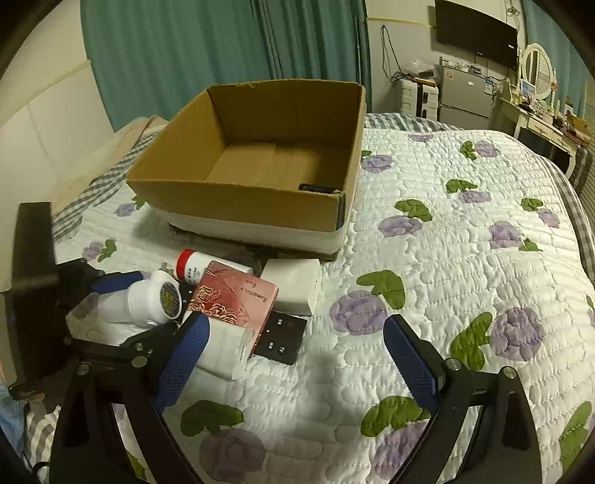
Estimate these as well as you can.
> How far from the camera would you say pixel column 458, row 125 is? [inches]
Pixel column 458, row 125 lies at roughly 44.5 inches from the camera.
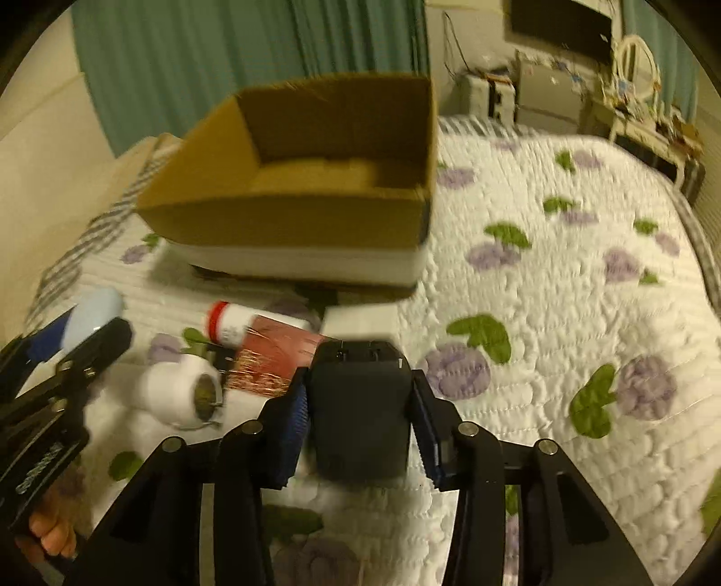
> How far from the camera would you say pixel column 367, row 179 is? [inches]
Pixel column 367, row 179 lies at roughly 10.9 inches from the camera.
